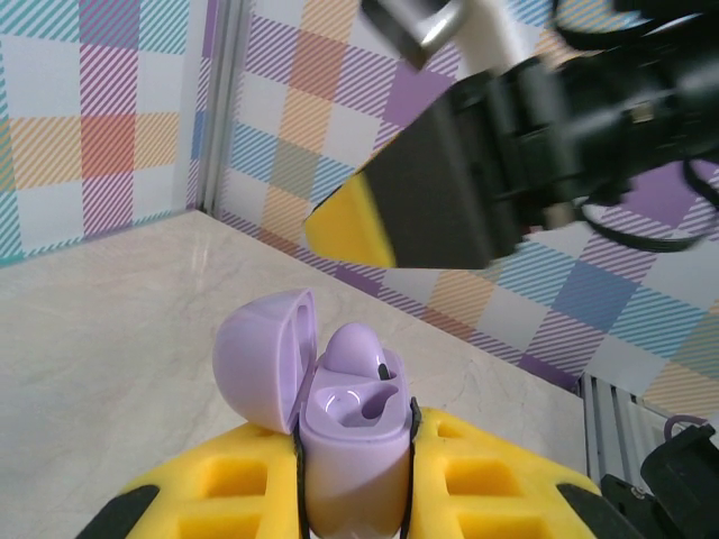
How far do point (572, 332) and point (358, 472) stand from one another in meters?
0.697

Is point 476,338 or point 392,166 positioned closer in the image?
point 392,166

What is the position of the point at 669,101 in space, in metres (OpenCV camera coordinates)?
(0.123, -0.066, 0.170)

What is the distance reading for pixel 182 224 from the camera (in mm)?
748

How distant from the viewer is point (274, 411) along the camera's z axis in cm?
7.0

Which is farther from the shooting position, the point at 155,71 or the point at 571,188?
the point at 155,71

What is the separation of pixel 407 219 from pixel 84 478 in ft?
1.138

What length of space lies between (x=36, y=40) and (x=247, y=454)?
0.618 meters

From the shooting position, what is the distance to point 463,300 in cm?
73.3

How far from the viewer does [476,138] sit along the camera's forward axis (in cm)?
15.4

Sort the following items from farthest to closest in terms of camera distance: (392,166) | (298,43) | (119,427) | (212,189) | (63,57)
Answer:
(212,189) → (298,43) → (63,57) → (119,427) → (392,166)

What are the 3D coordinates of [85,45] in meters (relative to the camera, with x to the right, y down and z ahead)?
(-0.334, -0.282, 0.546)

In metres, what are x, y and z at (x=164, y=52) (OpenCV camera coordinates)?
(-0.281, -0.327, 0.652)

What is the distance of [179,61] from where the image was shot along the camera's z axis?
685 mm

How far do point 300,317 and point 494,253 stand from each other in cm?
9.3

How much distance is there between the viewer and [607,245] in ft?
2.030

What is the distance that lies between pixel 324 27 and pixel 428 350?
20.46 inches

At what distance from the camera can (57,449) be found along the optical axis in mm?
355

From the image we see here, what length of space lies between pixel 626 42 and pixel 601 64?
0.077ft

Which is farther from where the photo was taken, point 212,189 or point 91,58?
point 212,189

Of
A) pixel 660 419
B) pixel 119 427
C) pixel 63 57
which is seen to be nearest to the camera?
pixel 119 427

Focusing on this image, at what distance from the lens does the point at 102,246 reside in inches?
24.54

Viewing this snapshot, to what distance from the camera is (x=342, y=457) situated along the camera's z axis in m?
0.068
